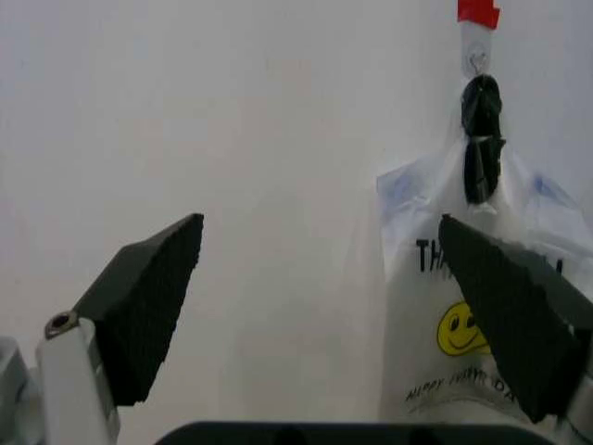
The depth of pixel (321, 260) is 419 millimetres.
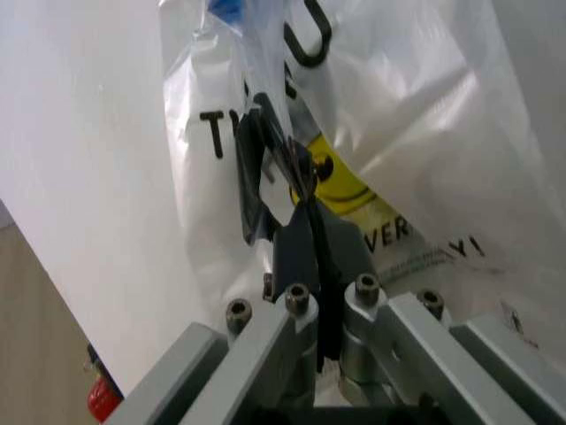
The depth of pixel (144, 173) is 444 millimetres.
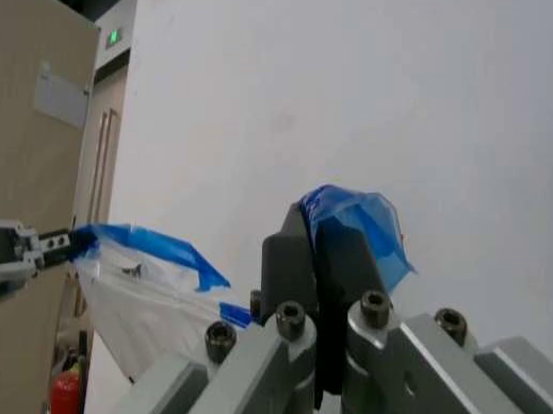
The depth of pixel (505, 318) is 402 millimetres.
